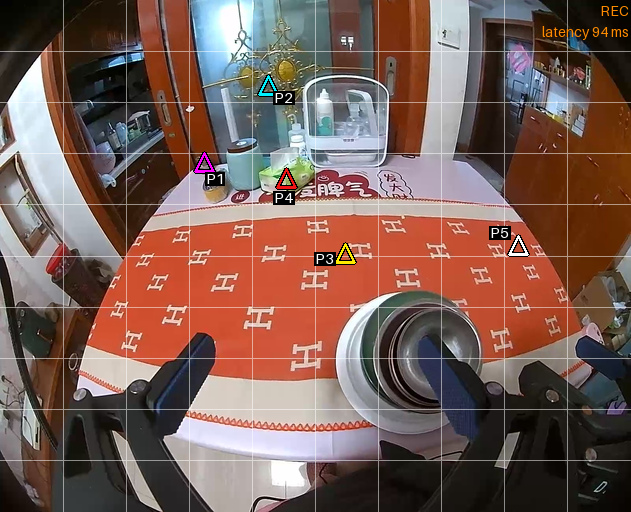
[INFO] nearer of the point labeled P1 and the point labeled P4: the point labeled P4
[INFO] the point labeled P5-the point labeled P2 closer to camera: the point labeled P5
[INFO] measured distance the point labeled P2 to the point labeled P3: 65.9 cm
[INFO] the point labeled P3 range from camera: 48.3 cm
